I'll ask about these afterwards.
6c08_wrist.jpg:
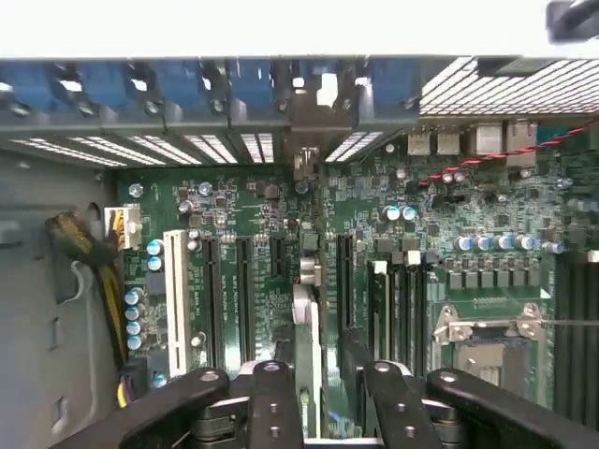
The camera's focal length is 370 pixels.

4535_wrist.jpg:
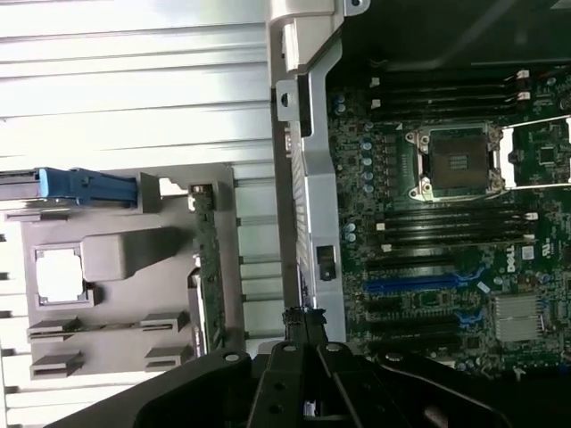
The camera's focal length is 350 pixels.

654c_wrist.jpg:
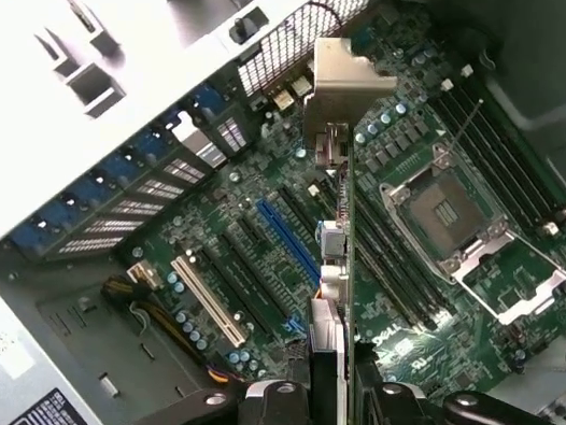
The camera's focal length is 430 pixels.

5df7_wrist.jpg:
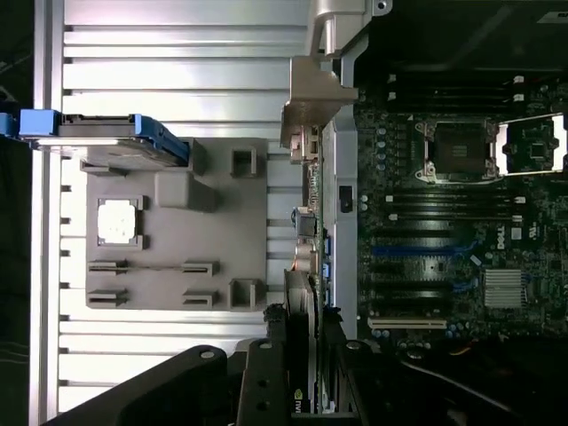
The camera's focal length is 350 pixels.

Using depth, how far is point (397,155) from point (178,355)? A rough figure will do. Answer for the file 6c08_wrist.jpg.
Approximately 18 cm.
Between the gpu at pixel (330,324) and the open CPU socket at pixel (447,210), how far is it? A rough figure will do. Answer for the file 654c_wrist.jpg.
Approximately 24 cm.
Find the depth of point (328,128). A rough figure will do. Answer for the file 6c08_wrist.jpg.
Approximately 12 cm.
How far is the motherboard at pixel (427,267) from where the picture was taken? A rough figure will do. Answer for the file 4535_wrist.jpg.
Approximately 35 cm.
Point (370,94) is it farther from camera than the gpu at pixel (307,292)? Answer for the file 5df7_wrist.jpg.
Yes.
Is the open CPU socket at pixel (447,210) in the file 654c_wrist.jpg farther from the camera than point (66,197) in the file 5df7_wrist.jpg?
No.
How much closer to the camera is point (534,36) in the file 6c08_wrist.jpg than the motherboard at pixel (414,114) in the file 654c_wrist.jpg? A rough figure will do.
27 cm.
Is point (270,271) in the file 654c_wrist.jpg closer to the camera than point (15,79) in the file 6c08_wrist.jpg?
No.
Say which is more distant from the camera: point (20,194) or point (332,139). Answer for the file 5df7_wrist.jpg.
Point (20,194).
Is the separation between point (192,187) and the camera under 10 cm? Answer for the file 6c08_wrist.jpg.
No.
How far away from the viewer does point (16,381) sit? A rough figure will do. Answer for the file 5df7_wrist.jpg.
Approximately 128 cm.
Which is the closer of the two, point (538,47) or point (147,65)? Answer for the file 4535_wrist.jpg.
Point (538,47).
